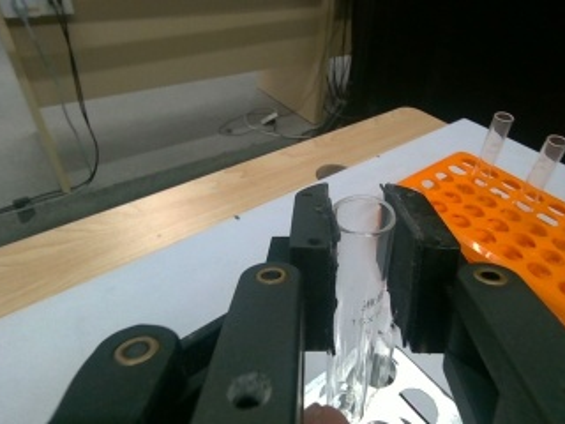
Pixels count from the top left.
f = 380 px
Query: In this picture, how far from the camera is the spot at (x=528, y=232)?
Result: 1 foot
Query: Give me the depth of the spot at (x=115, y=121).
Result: 6 feet
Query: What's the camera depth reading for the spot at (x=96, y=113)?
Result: 6 feet
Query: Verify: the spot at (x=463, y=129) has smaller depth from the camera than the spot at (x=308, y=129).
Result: yes
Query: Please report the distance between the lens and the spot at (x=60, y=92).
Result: 4 feet
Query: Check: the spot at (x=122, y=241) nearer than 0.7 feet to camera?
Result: no
